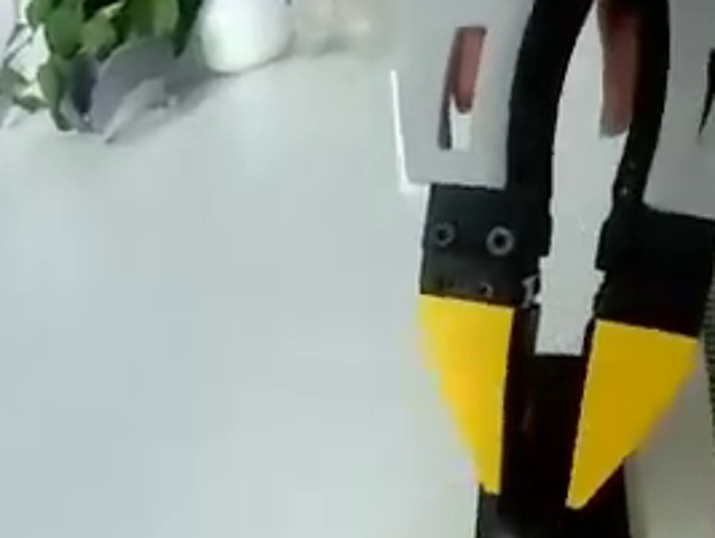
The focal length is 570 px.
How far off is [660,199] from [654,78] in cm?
2.3

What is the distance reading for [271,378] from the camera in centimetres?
20.5

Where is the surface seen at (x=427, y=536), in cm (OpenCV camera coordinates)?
(1.5, 7.1, 13.9)

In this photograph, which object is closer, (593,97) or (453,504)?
(453,504)

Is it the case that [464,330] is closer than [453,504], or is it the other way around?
[464,330]

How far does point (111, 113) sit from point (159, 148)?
0.100m

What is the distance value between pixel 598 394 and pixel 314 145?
12.03 inches

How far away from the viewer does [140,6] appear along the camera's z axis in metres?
0.526

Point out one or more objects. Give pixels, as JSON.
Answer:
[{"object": "white table", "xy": [76, 445]}]

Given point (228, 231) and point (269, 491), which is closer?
point (269, 491)

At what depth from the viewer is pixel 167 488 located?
0.175m

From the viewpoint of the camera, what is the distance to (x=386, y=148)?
1.135 feet

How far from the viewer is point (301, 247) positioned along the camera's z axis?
0.891 feet

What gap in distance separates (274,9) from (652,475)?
23.36 inches

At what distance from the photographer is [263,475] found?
0.170m

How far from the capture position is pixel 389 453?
0.165 m

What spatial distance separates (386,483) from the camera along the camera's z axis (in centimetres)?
15.7

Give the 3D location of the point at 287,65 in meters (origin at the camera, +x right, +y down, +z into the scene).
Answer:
(-0.088, -0.218, 0.592)
